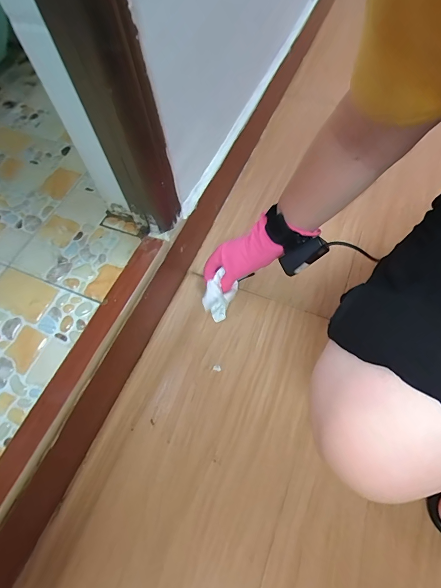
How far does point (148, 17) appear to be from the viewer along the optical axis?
13.19 inches

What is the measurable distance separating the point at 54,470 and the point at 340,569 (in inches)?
15.85

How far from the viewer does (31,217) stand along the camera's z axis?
0.618 m

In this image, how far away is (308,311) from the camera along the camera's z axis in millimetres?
578

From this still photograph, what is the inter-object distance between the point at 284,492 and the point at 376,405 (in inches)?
10.80

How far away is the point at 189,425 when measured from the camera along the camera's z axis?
504 millimetres

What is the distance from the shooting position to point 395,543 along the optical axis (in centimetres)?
42.0

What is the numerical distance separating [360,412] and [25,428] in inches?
15.07

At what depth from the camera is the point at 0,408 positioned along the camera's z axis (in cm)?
44.9

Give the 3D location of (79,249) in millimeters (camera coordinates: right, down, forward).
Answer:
(-248, -78, 572)

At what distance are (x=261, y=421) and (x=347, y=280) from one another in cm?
30.0

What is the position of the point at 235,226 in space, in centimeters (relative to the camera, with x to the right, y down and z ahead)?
(3.1, -14.1, 67.5)

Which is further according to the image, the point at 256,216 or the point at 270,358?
the point at 256,216

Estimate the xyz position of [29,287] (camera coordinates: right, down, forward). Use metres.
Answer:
(-0.314, -0.011, 0.534)

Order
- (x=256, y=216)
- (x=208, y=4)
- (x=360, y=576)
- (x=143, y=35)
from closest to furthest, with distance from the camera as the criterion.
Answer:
(x=143, y=35)
(x=360, y=576)
(x=208, y=4)
(x=256, y=216)

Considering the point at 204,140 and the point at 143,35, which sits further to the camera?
the point at 204,140

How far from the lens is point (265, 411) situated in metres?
0.509

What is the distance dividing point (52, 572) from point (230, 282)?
1.539ft

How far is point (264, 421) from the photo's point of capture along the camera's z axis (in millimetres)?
502

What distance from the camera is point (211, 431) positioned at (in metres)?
0.499

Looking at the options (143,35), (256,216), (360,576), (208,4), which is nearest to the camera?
(143,35)

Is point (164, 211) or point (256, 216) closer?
point (164, 211)

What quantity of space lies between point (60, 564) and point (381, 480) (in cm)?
42.9
